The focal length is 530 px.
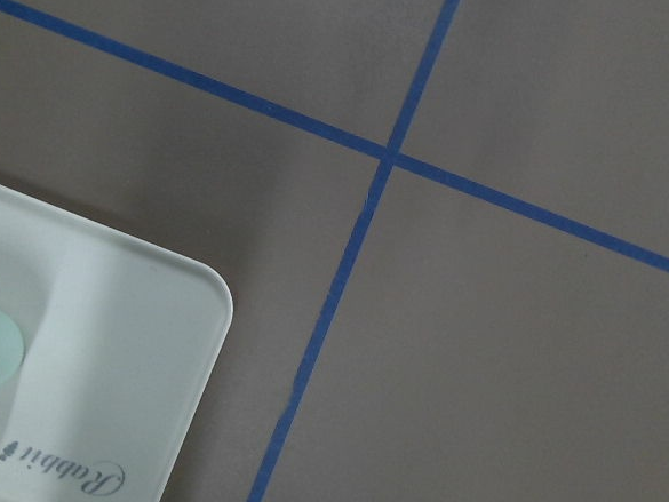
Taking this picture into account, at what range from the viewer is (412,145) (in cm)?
38.3

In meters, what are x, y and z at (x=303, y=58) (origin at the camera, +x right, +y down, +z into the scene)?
(-0.022, -0.137, 0.376)

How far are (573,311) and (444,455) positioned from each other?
0.473 ft

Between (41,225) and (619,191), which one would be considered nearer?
(41,225)

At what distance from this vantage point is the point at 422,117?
1.256 ft

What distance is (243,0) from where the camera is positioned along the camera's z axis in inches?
14.66

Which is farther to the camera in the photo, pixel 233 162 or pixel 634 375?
pixel 634 375

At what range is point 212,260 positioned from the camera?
376 mm

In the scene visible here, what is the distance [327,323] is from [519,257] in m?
0.150

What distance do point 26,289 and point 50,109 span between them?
12.7 centimetres

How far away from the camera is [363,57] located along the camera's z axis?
37.9 cm

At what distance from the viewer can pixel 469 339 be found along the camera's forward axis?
1.280 ft

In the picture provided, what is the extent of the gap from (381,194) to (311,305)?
9.5 centimetres

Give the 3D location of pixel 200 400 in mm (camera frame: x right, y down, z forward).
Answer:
(-96, 108, 379)

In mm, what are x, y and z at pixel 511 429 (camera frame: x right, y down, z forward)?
(132, 133, 395)

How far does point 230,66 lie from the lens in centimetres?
37.3

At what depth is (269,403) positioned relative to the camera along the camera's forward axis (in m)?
0.382

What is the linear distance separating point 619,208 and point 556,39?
133 mm

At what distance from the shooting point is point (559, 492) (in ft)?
1.308

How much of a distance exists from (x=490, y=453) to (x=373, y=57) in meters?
0.304
